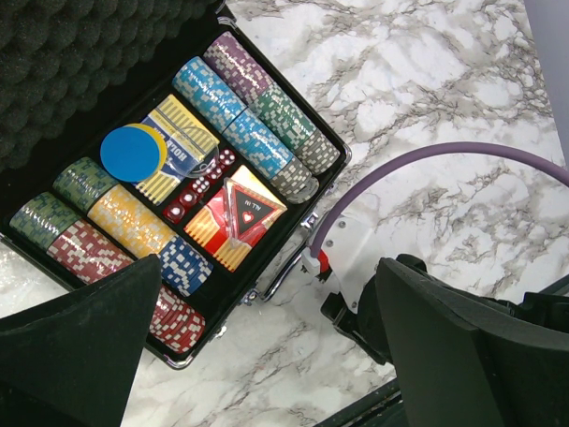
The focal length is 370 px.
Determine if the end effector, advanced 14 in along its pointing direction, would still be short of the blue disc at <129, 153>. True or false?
False.
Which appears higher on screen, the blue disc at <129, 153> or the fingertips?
In the picture, the blue disc at <129, 153> appears higher than the fingertips.
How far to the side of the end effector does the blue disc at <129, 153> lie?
It comes to 0.132 m left.
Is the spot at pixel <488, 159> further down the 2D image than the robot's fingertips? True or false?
False.
